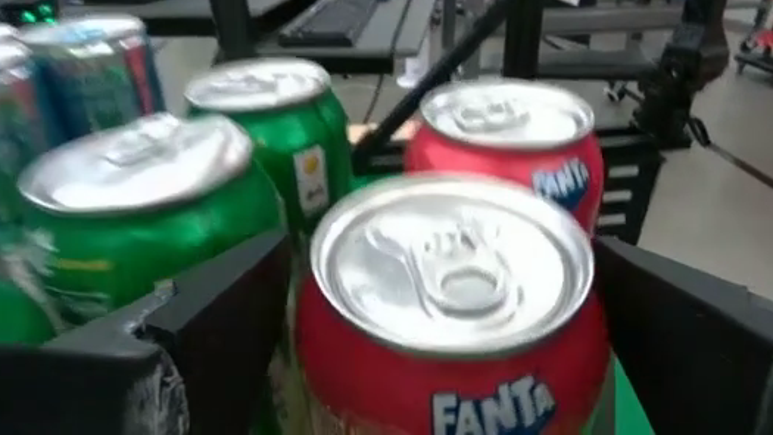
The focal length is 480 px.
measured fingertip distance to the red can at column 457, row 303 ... 3 cm.
